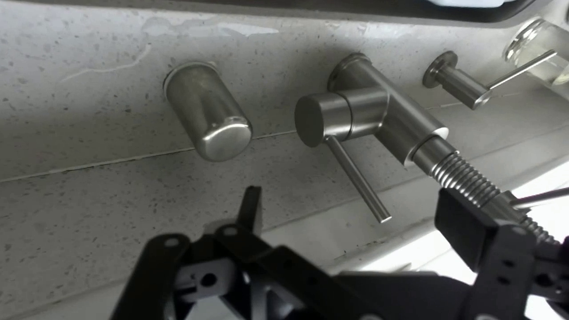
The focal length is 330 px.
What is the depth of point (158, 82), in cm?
23.8
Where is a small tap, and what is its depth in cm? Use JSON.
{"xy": [457, 80], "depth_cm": 40.1}
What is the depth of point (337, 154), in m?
0.26
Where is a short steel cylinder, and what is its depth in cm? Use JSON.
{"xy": [208, 111], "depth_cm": 21.5}
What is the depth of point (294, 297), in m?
0.08
